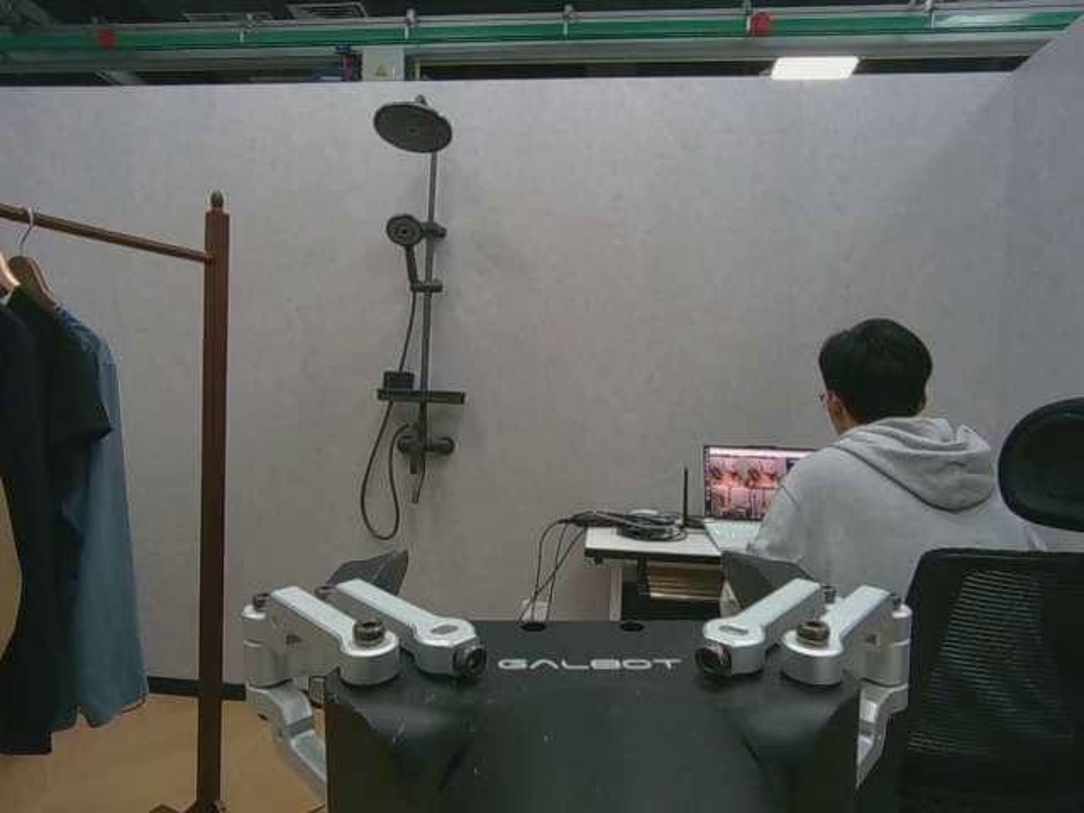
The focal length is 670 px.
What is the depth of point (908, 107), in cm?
208.2
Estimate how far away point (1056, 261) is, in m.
1.827
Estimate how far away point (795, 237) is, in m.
2.127
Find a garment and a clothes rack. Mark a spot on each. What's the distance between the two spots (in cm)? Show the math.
Garment: at (31, 656), depth ≈ 92.7 cm
Clothes rack: at (212, 258), depth ≈ 146.2 cm
Gap in the image plane ≈ 68.6 cm
Depth gap = 146.2 - 92.7 = 53.5 cm
Straight-line distance = √(gap in the image plane² + depth gap²) = √(68.6² + 53.5²) = 87.0 cm
